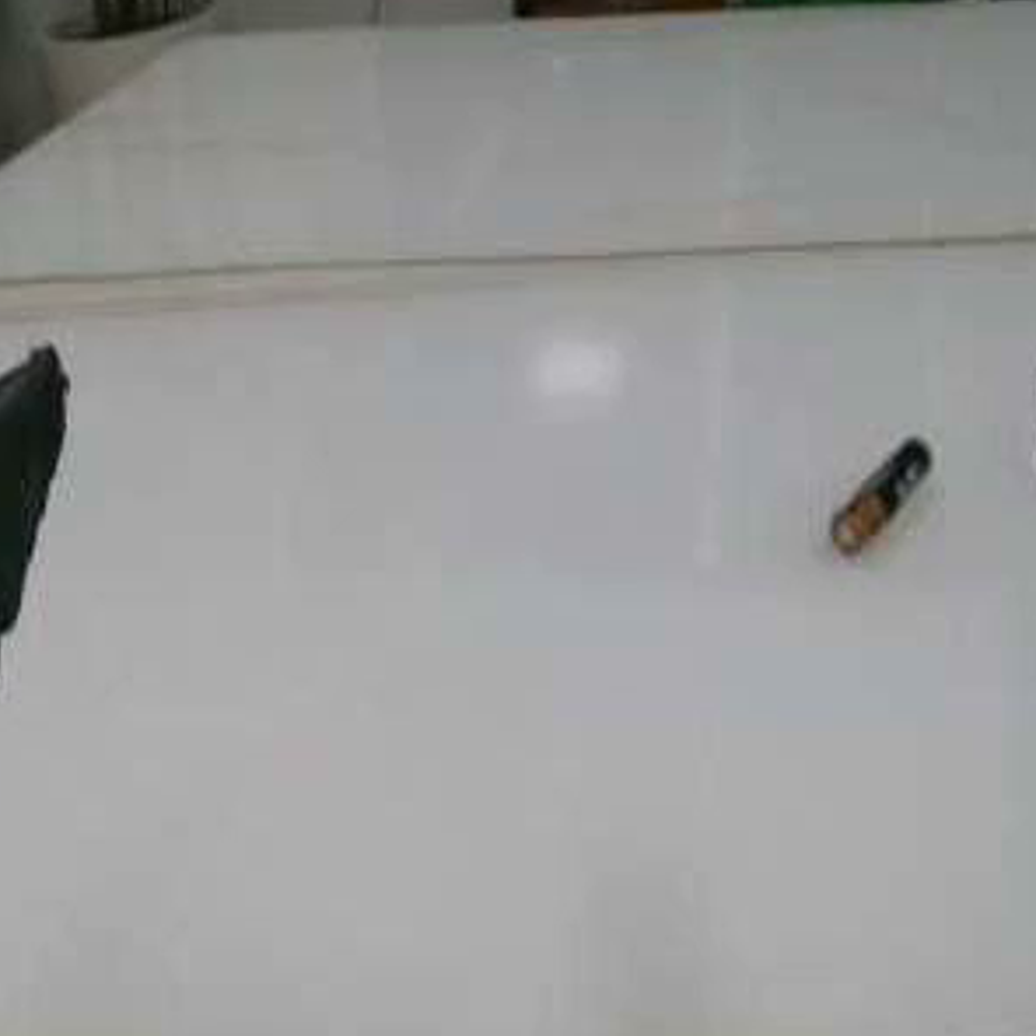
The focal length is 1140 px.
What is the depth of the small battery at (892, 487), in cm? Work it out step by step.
Real size ≈ 3.5 cm
Opposite edges: (837, 547), (928, 450)
Apparent size = √((928 − 837)² + (547 − 450)²) = 133 px
Distance = focal length × real size ÷ apparent size = 1140 × 3.5 ÷ 133 = 30.0 cm
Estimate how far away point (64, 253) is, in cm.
53.0
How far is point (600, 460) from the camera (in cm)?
34.4
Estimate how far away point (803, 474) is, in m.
0.325
